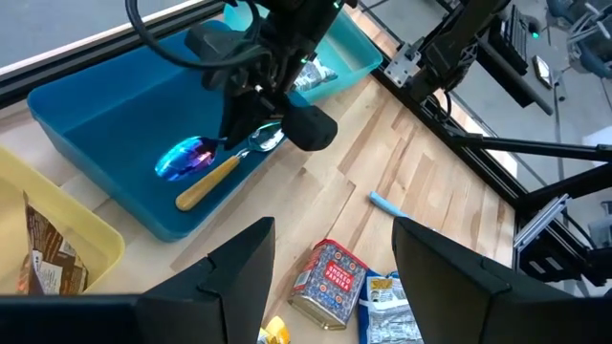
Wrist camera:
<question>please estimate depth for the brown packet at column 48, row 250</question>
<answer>About 8.9 inches</answer>
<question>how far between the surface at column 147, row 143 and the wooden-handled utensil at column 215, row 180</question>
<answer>About 3.5 inches</answer>
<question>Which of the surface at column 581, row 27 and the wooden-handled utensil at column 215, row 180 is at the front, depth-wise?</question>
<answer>The wooden-handled utensil at column 215, row 180</answer>
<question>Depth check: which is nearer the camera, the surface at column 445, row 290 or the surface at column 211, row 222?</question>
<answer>The surface at column 445, row 290</answer>
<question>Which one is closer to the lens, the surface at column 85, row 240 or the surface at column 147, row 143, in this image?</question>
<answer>The surface at column 85, row 240</answer>
